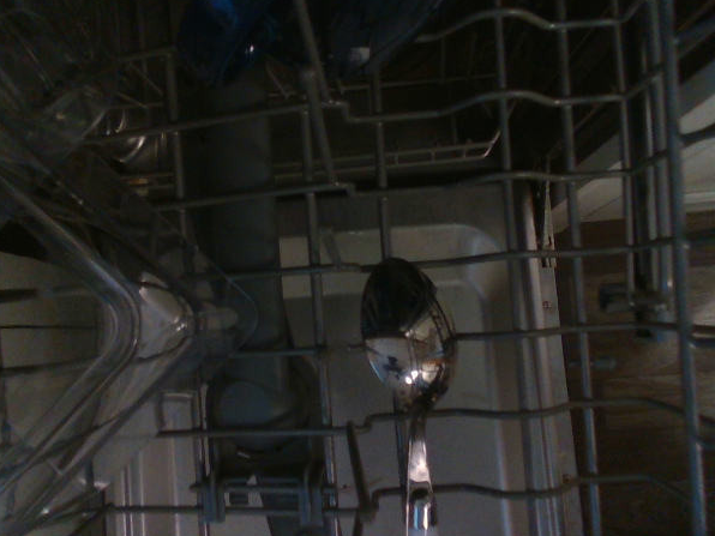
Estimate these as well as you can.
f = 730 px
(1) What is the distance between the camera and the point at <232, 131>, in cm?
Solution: Depth: 28.0 centimeters.
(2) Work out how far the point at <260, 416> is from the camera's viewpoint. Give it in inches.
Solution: It's roughly 11.5 inches from the lens.
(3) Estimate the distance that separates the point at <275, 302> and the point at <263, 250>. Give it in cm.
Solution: Best guess: 2.2 centimeters.
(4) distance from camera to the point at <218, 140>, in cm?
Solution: Looks like 28.1 centimeters.
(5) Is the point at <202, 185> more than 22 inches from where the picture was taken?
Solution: No
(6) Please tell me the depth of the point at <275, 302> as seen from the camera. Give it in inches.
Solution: Maybe 11.5 inches.
